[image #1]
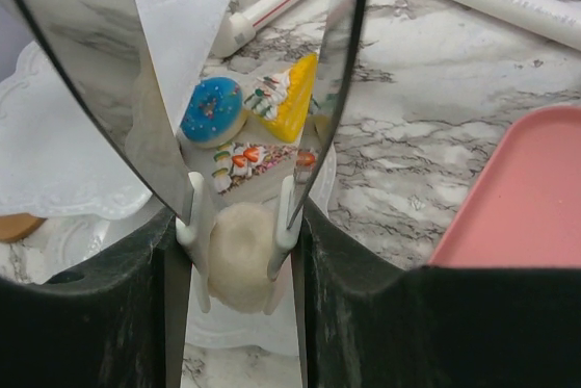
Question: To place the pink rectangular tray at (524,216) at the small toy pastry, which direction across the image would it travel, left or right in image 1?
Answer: left

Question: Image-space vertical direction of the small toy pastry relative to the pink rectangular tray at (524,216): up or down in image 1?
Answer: up

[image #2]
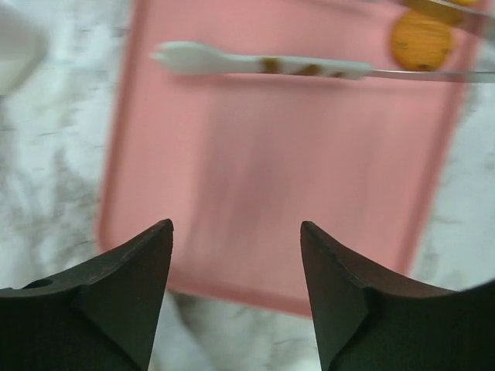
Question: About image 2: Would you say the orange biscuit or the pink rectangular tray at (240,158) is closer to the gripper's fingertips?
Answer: the pink rectangular tray

